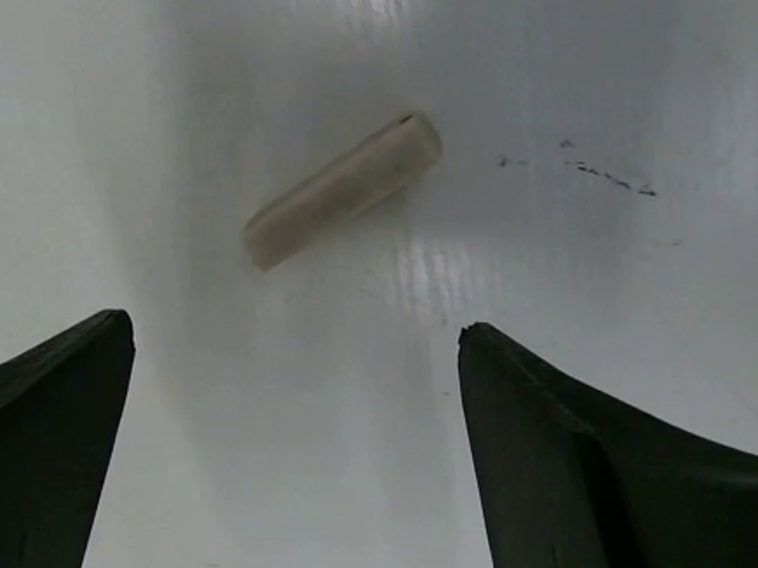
the white eraser seen at (392, 159) real-world length (millimetres): 54
the white eraser seen at (392, 159) physical width (millimetres): 14
the white eraser seen at (392, 159) z-depth (millimetres): 158
